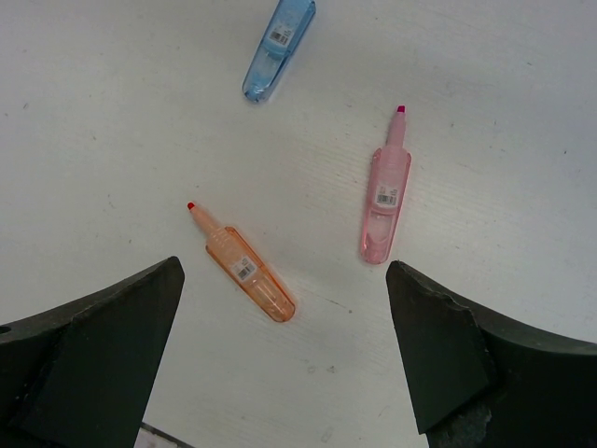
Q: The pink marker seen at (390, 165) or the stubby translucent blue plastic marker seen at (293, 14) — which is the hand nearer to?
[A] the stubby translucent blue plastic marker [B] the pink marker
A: B
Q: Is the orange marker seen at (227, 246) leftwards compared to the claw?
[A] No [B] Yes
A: B
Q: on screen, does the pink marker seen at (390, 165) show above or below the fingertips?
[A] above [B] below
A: A
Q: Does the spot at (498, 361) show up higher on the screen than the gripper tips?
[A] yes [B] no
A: B
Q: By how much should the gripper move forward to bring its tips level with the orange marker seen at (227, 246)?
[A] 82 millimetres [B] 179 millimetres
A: A
